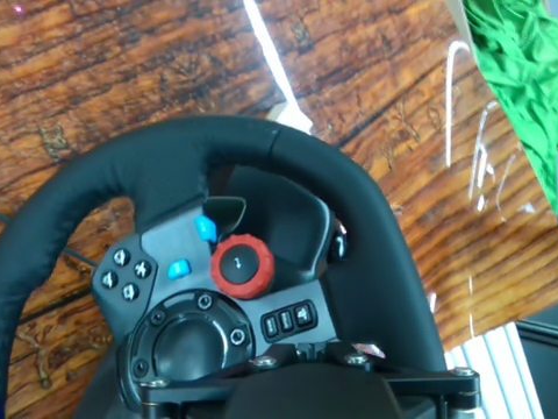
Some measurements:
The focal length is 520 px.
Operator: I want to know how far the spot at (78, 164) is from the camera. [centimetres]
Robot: I'd estimate 32.3 centimetres.
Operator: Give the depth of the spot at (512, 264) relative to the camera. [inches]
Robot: Somewhere near 22.4 inches.
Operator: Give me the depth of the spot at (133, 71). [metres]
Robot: I'd estimate 0.437 metres.
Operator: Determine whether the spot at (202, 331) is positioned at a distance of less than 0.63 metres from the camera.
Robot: Yep
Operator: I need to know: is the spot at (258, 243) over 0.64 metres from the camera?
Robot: Nope
